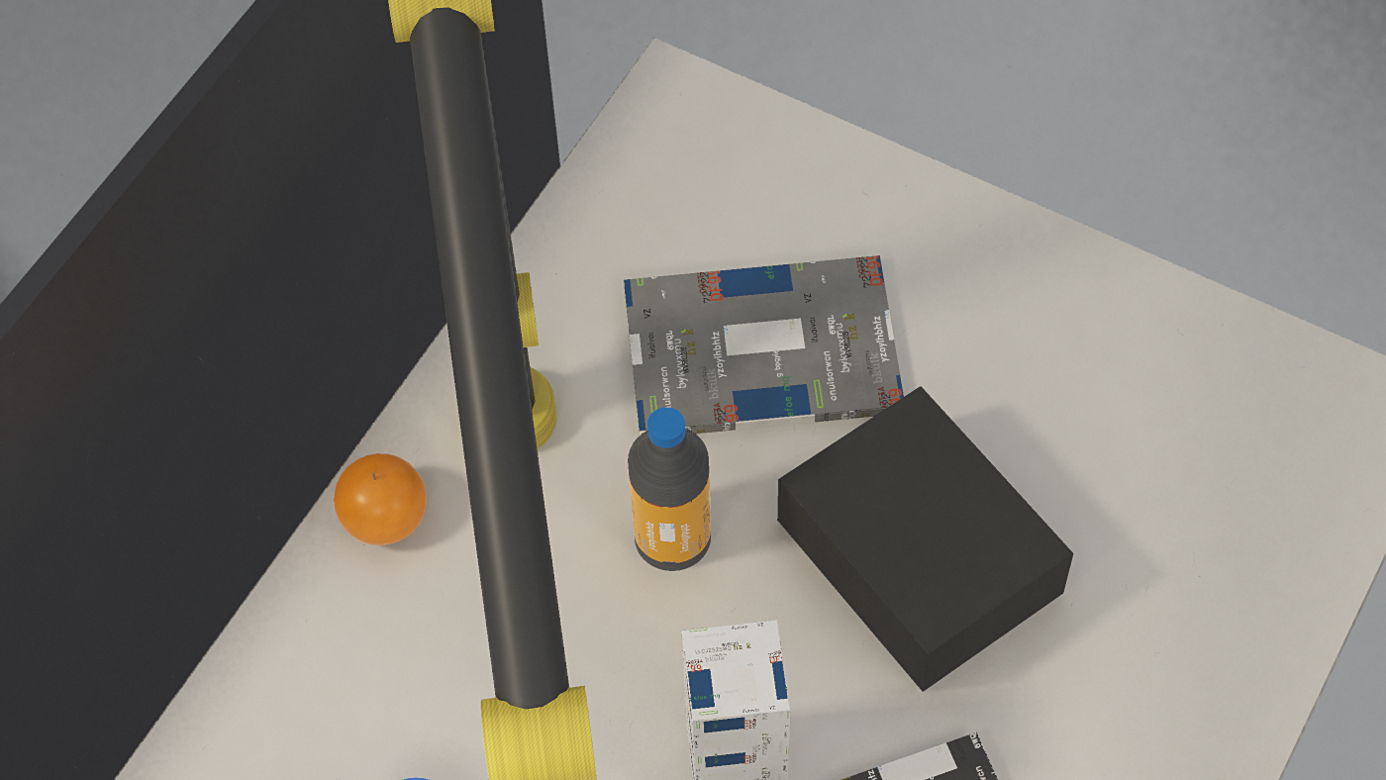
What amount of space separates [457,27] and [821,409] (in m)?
0.64

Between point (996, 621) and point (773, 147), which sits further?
point (773, 147)

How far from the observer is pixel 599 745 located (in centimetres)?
199.7

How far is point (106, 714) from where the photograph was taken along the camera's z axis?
7.390 ft

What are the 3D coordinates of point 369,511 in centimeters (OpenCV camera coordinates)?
(-27.1, 10.2, 204.1)

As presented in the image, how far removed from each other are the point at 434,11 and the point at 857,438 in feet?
2.00

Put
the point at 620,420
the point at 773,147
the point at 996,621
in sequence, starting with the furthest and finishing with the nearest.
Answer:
the point at 773,147
the point at 620,420
the point at 996,621

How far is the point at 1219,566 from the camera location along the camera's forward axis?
2070 mm

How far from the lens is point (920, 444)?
6.725 feet

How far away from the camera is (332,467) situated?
8.134 ft

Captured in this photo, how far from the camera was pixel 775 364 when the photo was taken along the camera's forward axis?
2167 millimetres

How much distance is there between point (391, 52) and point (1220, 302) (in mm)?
782

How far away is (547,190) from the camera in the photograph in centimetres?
228.5

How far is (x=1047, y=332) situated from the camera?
2194mm

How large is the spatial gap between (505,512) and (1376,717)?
5.812 ft

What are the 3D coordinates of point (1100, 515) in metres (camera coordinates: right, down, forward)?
(0.351, 0.108, 2.097)

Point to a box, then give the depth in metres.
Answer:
(923,536), 2.005 metres

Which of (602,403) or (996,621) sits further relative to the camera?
(602,403)
